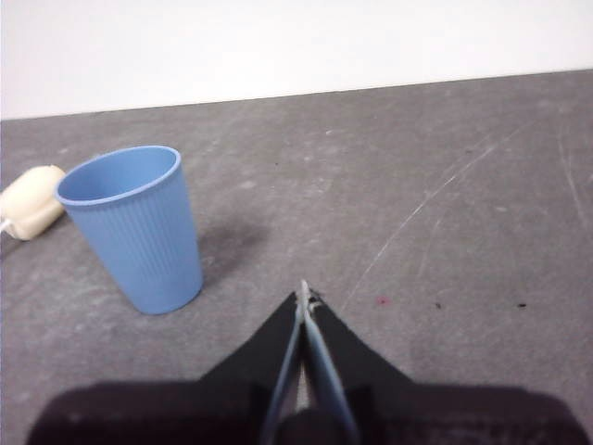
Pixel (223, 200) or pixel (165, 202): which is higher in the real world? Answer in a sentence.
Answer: Pixel (165, 202) is higher.
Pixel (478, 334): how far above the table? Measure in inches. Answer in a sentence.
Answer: Its height is 0.0 in.
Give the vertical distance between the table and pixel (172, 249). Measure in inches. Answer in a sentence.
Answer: Its height is 2.1 in.
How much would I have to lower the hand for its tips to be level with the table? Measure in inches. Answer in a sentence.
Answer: The drop is 4.8 in.
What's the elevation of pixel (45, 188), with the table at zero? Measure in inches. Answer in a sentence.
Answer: Its height is 1.7 in.
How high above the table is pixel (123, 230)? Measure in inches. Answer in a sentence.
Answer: Its height is 3.3 in.
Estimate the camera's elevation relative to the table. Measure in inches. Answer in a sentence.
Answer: It's 8.5 in up.
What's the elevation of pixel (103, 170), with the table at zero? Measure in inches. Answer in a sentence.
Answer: Its height is 3.9 in.
